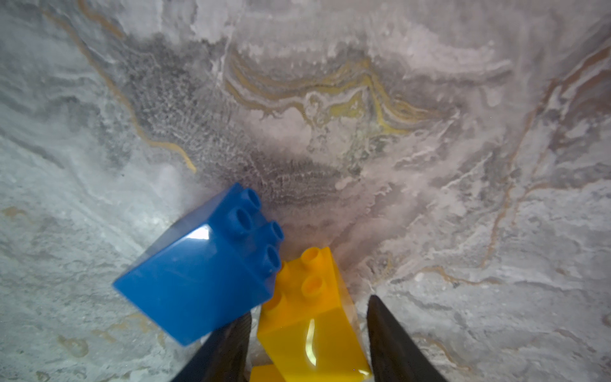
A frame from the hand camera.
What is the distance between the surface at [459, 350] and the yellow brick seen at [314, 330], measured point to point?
114 millimeters

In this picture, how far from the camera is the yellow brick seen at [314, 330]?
73 millimeters

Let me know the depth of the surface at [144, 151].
83 millimeters

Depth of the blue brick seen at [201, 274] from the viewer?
64 millimeters

